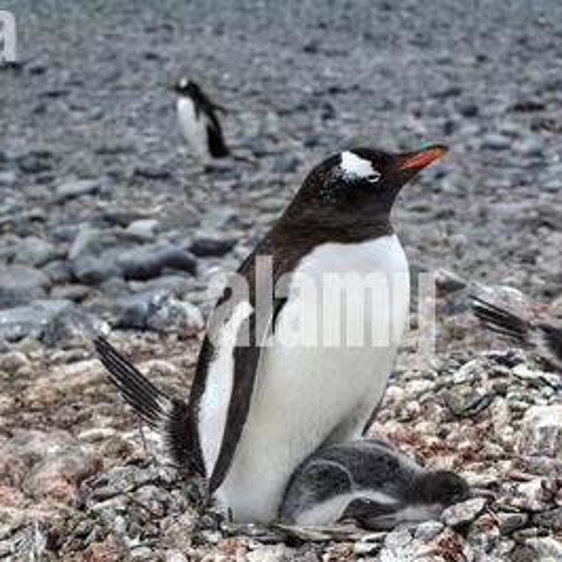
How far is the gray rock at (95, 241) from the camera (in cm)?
685.2
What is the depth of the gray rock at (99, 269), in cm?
643.8
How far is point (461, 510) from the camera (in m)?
2.832
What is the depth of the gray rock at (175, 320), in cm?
564.5
